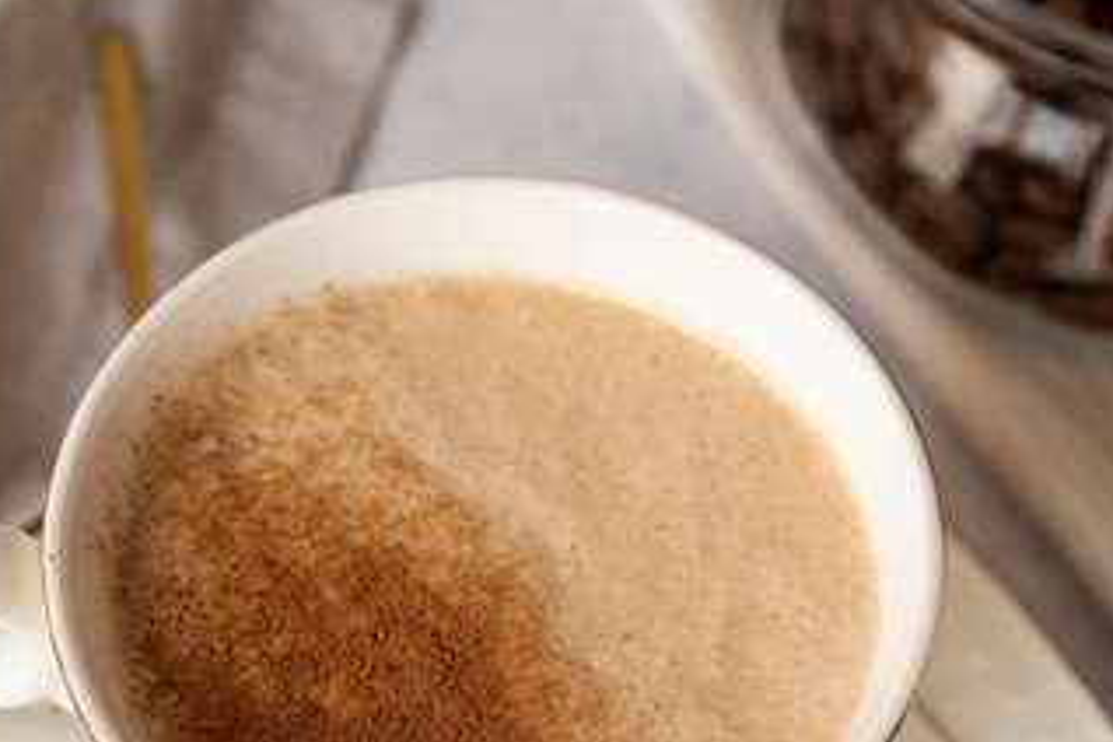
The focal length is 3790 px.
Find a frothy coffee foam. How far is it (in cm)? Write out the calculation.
Location: (491, 593)
Edges: (113, 558), (869, 635)
Span in the image = √((869 - 113)² + (635 - 558)²) = 760 px
Physical span ≈ 7.8 cm
Depth = focal length × physical span / span in the image = 3790 × 7.8 / 760 = 38.9 cm
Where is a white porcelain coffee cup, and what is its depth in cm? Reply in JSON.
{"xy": [92, 726], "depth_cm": 37.1}
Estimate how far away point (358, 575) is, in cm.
39.2
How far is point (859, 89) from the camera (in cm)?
47.3
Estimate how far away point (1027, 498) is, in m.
0.475
